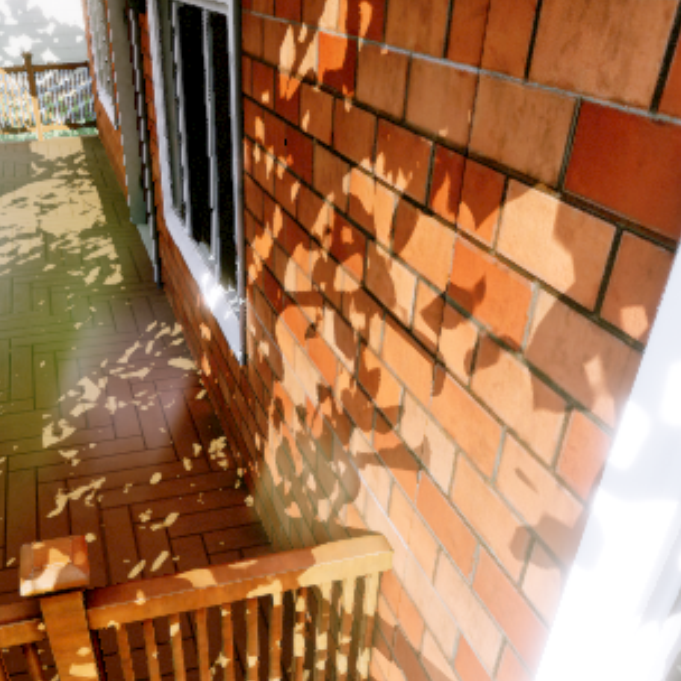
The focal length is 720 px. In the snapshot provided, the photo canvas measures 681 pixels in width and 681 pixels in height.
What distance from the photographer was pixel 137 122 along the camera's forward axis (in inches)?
254

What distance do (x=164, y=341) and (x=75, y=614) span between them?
3.36m

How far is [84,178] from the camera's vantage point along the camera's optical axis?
8.29m

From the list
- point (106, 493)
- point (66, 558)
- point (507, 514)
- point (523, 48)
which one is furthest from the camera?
point (106, 493)

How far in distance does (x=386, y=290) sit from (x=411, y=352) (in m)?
0.17

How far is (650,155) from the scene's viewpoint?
3.02 feet

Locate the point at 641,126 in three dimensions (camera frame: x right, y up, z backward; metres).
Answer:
(0.33, 0.23, -0.93)

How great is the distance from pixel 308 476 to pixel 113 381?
88.5 inches

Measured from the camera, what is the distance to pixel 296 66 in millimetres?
2022

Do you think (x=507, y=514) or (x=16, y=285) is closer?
(x=507, y=514)

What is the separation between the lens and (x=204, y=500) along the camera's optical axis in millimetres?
3277

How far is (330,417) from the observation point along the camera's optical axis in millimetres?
2088

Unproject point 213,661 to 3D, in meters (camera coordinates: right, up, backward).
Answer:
(-0.47, -1.19, -2.46)

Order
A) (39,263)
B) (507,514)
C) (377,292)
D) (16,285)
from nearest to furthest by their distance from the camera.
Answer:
(507,514), (377,292), (16,285), (39,263)

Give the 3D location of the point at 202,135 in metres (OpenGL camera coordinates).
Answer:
(-0.78, 1.09, -4.03)

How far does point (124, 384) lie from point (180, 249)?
2.83 ft

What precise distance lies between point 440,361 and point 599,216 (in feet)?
1.62

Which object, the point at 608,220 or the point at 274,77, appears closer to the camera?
the point at 608,220

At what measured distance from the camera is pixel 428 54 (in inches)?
53.9

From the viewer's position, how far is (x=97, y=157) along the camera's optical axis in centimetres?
914

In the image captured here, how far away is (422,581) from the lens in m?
1.61

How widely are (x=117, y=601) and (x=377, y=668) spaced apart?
0.82 m

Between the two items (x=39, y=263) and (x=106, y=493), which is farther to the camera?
(x=39, y=263)
